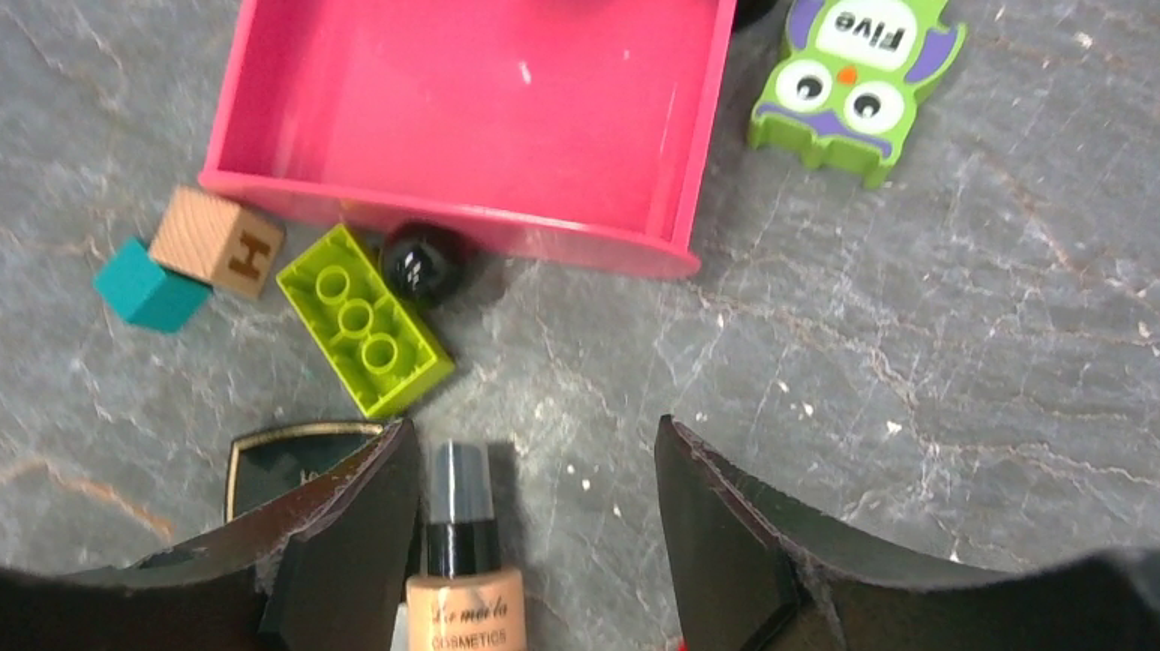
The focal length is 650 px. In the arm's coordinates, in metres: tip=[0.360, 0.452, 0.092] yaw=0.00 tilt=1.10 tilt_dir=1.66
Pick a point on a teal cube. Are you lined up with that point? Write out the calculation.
Teal cube: at (155, 299)
Going straight down, the gripper lands at: (577, 456)
Offset right in the image ≈ -0.158 m
Offset up in the image ≈ 0.060 m
Image right, in the arm's axes = (cos(yaw), sin(yaw)) = (cos(0.00), sin(0.00)) = (1.000, 0.000)
Image up, in the arm's axes = (-sin(yaw), cos(yaw)) = (0.000, 1.000)
Move = offset right × image right + offset up × image up = -0.158 × (1.000, 0.000) + 0.060 × (0.000, 1.000) = (-0.158, 0.060) m
Target = tip + move = (0.360, 0.452) + (-0.158, 0.060) = (0.202, 0.512) m
Distance to move = √((-0.158)² + 0.060²) = 0.169 m
Lined up (within 0.02 m)? 0.169 ≥ 0.02, so no
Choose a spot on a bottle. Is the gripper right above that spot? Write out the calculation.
Bottle: at (468, 636)
Going straight down, the gripper lands at: (577, 456)
Offset right in the image ≈ -0.028 m
Offset up in the image ≈ -0.053 m
Image right, in the arm's axes = (cos(yaw), sin(yaw)) = (cos(0.00), sin(0.00)) = (1.000, 0.000)
Image up, in the arm's axes = (-sin(yaw), cos(yaw)) = (0.000, 1.000)
Move = offset right × image right + offset up × image up = -0.028 × (1.000, 0.000) + (-0.053) × (0.000, 1.000) = (-0.028, -0.053) m
Target = tip + move = (0.360, 0.452) + (-0.028, -0.053) = (0.332, 0.399) m
Distance to move = √((-0.028)² + (-0.053)²) = 0.060 m
Lined up (within 0.02 m)? 0.060 ≥ 0.02, so no
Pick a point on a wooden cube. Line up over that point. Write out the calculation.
Wooden cube: at (216, 243)
Going straight down, the gripper lands at: (577, 456)
Offset right in the image ≈ -0.126 m
Offset up in the image ≈ 0.076 m
Image right, in the arm's axes = (cos(yaw), sin(yaw)) = (cos(0.00), sin(0.00)) = (1.000, 0.000)
Image up, in the arm's axes = (-sin(yaw), cos(yaw)) = (0.000, 1.000)
Move = offset right × image right + offset up × image up = -0.126 × (1.000, 0.000) + 0.076 × (0.000, 1.000) = (-0.126, 0.076) m
Target = tip + move = (0.360, 0.452) + (-0.126, 0.076) = (0.234, 0.528) m
Distance to move = √((-0.126)² + 0.076²) = 0.147 m
Lined up to begin with (within 0.02 m)? 0.147 ≥ 0.02, so no
